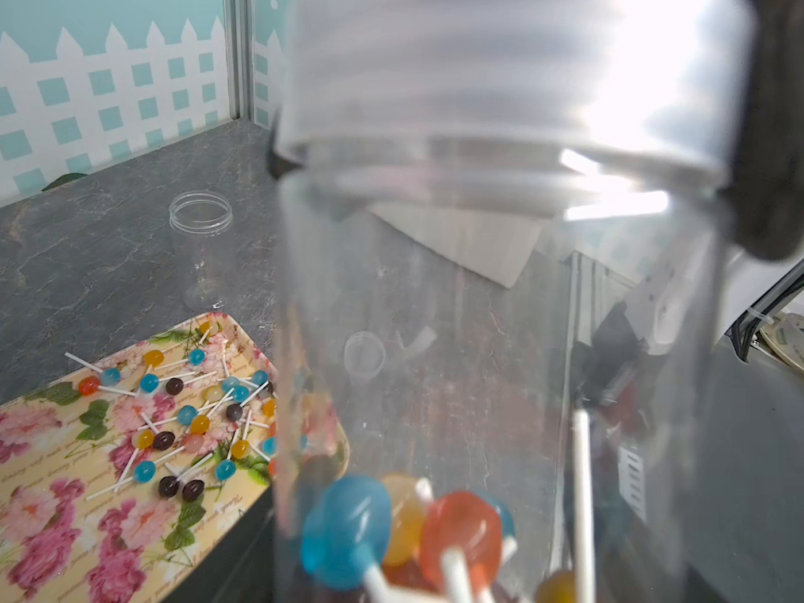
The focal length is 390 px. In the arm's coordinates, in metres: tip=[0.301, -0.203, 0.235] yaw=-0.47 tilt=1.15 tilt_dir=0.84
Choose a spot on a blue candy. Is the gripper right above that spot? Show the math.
Blue candy: pixel (146, 469)
Spot straight below the gripper: (442, 476)
Error right in the image ≈ -0.082 m
Error up in the image ≈ 0.029 m
Image right, in the arm's axes = (cos(yaw), sin(yaw)) = (cos(-0.47), sin(-0.47)) = (0.892, -0.453)
Image up, in the arm's axes = (-sin(yaw), cos(yaw)) = (0.453, 0.892)
Move = error right * image right + error up * image up = -0.082 * (0.892, -0.453) + 0.029 * (0.453, 0.892) = (-0.060, 0.063) m
Target = tip + move = (0.301, -0.203) + (-0.060, 0.063) = (0.241, -0.140) m
Distance to move = sqrt((-0.060)^2 + 0.063^2) = 0.087 m
Lined up (within 0.02 m)? 0.087 >= 0.02, so no
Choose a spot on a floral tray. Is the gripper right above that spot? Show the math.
Floral tray: pixel (1, 538)
Spot straight below the gripper: (442, 476)
Error right in the image ≈ -0.139 m
Error up in the image ≈ -0.009 m
Image right, in the arm's axes = (cos(yaw), sin(yaw)) = (cos(-0.47), sin(-0.47)) = (0.892, -0.453)
Image up, in the arm's axes = (-sin(yaw), cos(yaw)) = (0.453, 0.892)
Move = error right * image right + error up * image up = -0.139 * (0.892, -0.453) + (-0.009) * (0.453, 0.892) = (-0.128, 0.055) m
Target = tip + move = (0.301, -0.203) + (-0.128, 0.055) = (0.173, -0.148) m
Distance to move = sqrt((-0.128)^2 + 0.055^2) = 0.139 m
Lined up (within 0.02 m)? 0.139 >= 0.02, so no
